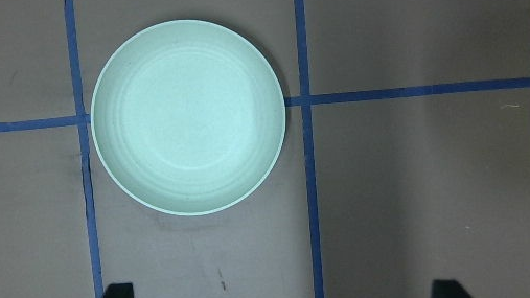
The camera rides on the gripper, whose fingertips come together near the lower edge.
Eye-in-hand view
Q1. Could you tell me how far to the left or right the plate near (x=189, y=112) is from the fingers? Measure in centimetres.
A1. 6.9 centimeters to the left.

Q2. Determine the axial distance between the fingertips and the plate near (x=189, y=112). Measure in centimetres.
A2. 35.9 centimeters.

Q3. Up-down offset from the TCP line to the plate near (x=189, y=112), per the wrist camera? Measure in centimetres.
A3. 2.8 centimeters up.

